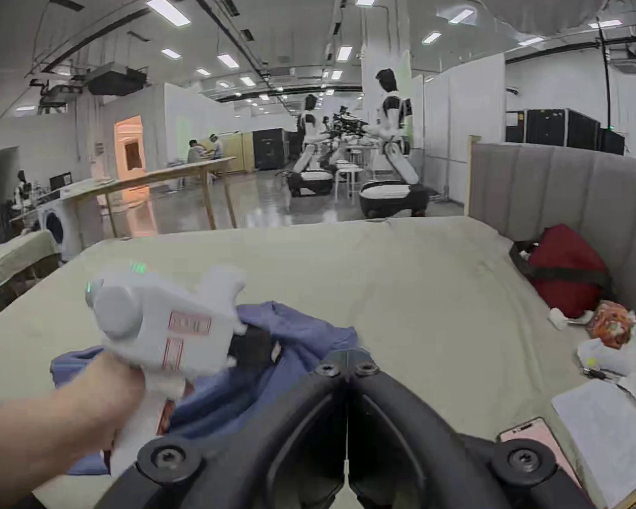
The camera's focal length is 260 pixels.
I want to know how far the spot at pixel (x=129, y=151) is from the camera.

Its depth is about 600.2 centimetres.

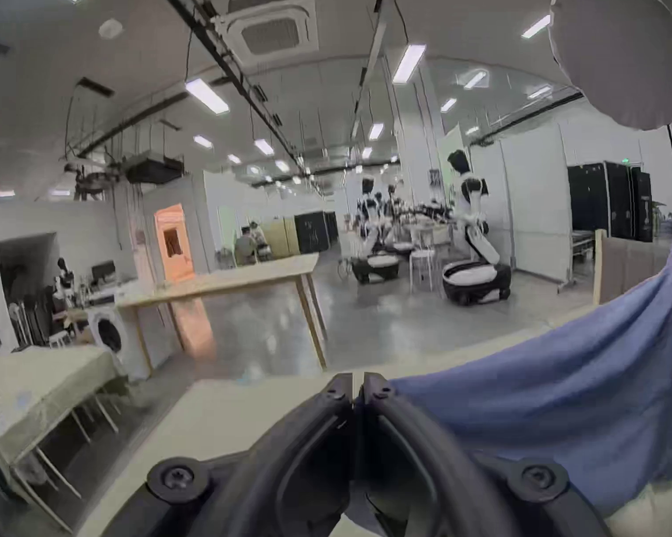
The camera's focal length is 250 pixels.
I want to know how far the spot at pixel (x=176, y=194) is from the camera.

Its depth is about 610.5 centimetres.

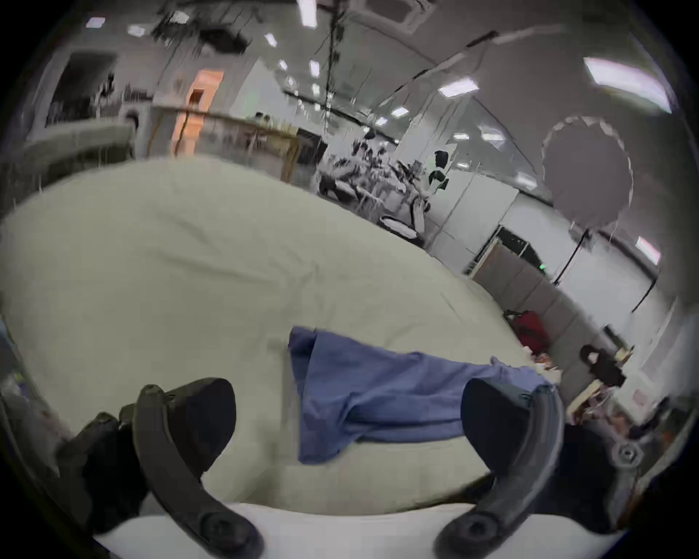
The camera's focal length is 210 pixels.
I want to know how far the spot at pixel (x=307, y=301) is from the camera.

Its depth is about 30.2 centimetres.

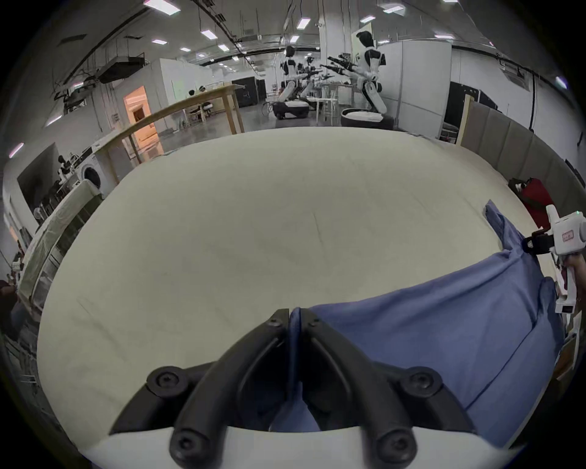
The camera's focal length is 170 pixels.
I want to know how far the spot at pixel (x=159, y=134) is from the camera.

Its depth is about 448.3 centimetres.

